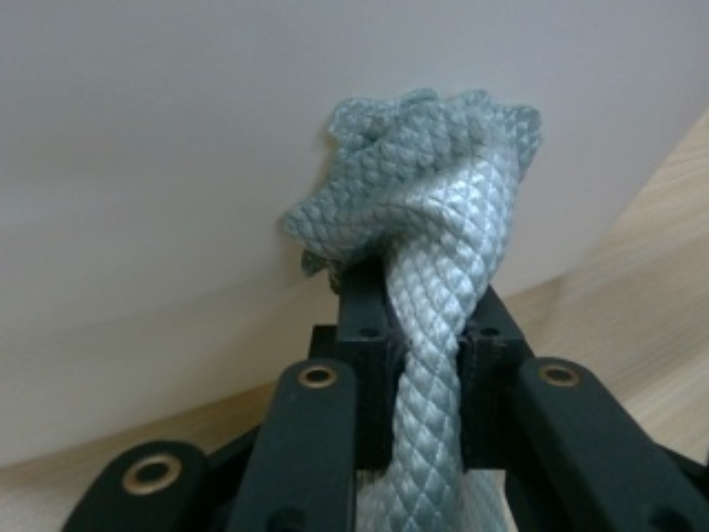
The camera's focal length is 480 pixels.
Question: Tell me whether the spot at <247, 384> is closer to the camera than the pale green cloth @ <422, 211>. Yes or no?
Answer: No

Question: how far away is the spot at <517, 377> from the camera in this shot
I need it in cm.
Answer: 7.0 cm

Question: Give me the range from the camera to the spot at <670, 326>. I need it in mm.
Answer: 196 mm

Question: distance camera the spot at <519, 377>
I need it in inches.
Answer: 2.7 in

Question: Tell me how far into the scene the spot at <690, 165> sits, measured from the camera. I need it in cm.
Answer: 27.2 cm

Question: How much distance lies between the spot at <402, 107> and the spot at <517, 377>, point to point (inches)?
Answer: 1.8 in

